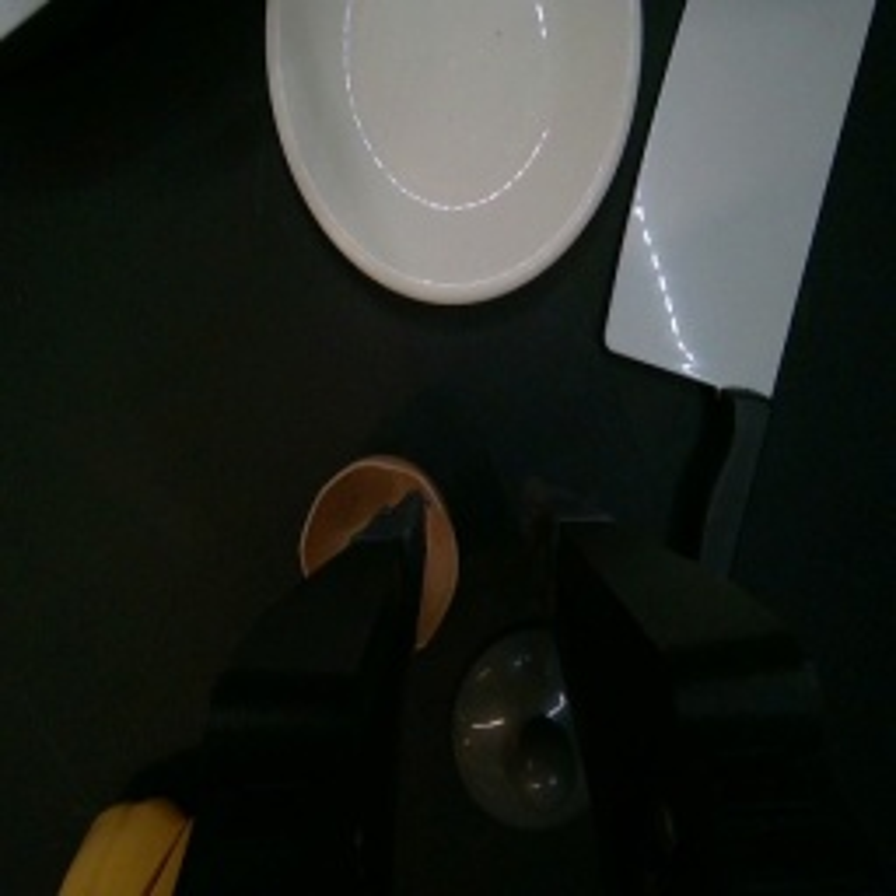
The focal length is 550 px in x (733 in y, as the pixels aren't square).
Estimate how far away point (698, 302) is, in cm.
16.5
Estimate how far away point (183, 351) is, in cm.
17.2
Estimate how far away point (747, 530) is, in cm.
17.3
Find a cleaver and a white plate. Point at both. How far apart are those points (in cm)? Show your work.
Cleaver: pixel (740, 194), depth ≈ 16.1 cm
White plate: pixel (456, 141), depth ≈ 16.0 cm
Offset in the image plane ≈ 8.5 cm
Depth offset = 16.1 - 16.0 = 0.1 cm
Straight-line distance = √(offset in the image plane² + depth offset²) = √(8.5² + 0.1²) = 8.5 cm
